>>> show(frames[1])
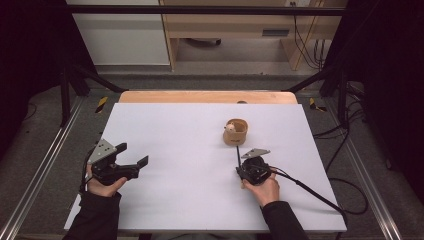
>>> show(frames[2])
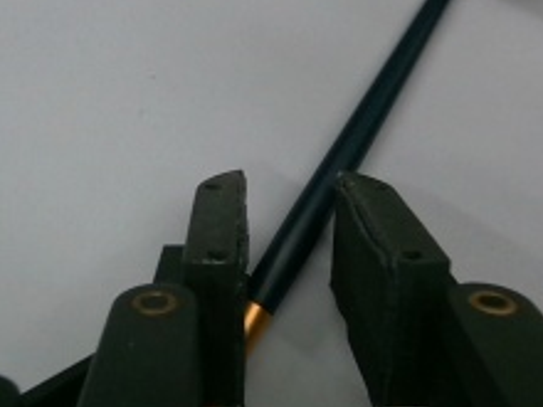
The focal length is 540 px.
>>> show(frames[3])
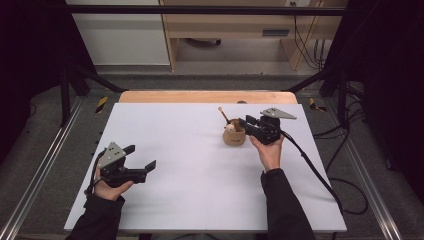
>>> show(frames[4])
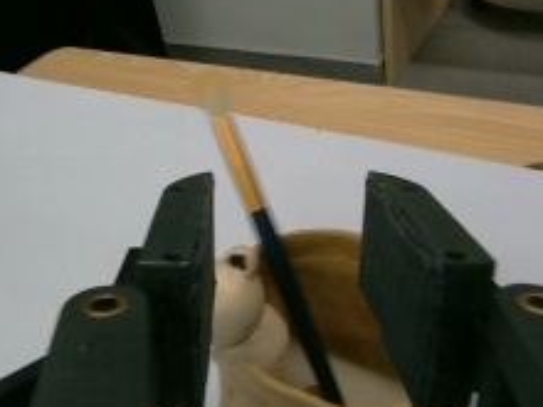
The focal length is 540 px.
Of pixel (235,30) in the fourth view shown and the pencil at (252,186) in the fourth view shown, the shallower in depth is the pencil at (252,186) in the fourth view shown.
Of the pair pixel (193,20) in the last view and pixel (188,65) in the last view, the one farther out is pixel (193,20) in the last view.
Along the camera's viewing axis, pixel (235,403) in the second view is 75 millimeters out.
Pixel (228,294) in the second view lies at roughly 70 millimeters from the camera.
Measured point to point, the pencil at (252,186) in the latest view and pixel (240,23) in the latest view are 1501 millimeters apart.
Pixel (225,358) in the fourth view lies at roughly 158 millimeters from the camera.
